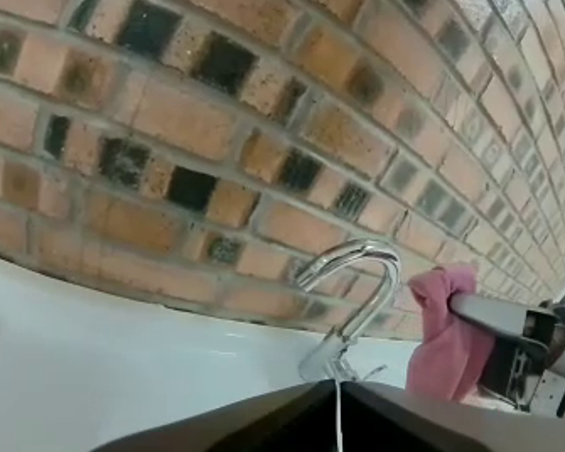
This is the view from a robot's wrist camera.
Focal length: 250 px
Please estimate how far point column 280, row 78 lies from point column 454, row 123.
A. 13.5 centimeters
B. 24.0 centimeters
C. 7.6 centimeters
=> B
Which sits further from the lens, point column 279, row 255 or point column 280, row 78?
A. point column 280, row 78
B. point column 279, row 255
=> B
How far does point column 454, row 123 lie from the point of view of this shot?
A. 28.7 centimeters
B. 50.5 centimeters
C. 16.3 centimeters
=> A
hey which is further back, point column 390, row 186 or point column 390, row 248
A. point column 390, row 186
B. point column 390, row 248
=> A
Tell me how far into the scene point column 272, row 280 sits, measured from the camera.
A. 22.8 centimeters
B. 35.1 centimeters
C. 14.9 centimeters
=> B
Could you tell me how far apart point column 390, row 186 and point column 279, row 255 really are?
A. 36.2 centimeters
B. 17.5 centimeters
C. 25.2 centimeters
=> B
Say the depth of point column 120, row 338.
A. 29.0 centimeters
B. 58.7 centimeters
=> A
How far from point column 120, row 338 is point column 390, row 248?
A. 34.6 centimeters
B. 72.1 centimeters
=> A
